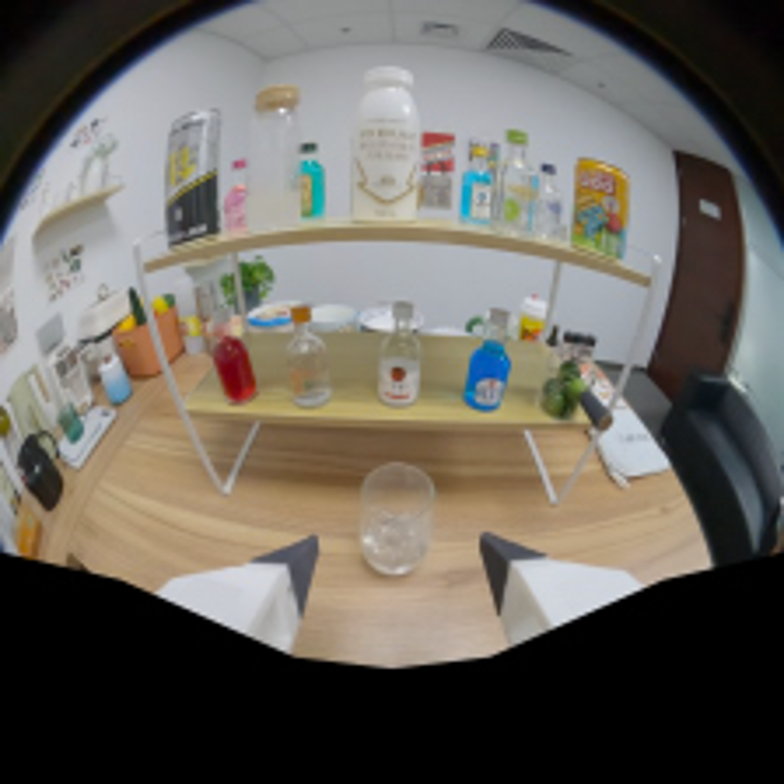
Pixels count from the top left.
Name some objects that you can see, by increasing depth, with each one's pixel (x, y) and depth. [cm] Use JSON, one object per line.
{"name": "clear glass bottle", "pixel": [516, 183], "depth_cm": 17.2}
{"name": "yellow beverage can", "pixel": [600, 222], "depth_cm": 17.4}
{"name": "clear glass bottle", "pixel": [477, 183], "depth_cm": 25.5}
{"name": "clear glass bottle", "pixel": [313, 176], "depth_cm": 26.1}
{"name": "clear glass bottle", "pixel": [306, 355], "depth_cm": 26.1}
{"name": "clear glass bottle", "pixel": [232, 365], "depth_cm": 26.3}
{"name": "clear glass bottle", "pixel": [400, 351], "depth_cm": 26.4}
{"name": "small pink bottle", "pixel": [236, 197], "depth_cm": 26.7}
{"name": "clear glass bottle", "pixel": [488, 376], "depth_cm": 27.1}
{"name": "clear glass bottle", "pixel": [547, 225], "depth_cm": 27.4}
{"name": "clear drinking glass", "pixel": [397, 502], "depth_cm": 30.3}
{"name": "two-tier shelf rack", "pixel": [351, 355], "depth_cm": 38.6}
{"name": "white bottle", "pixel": [190, 330], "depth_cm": 67.1}

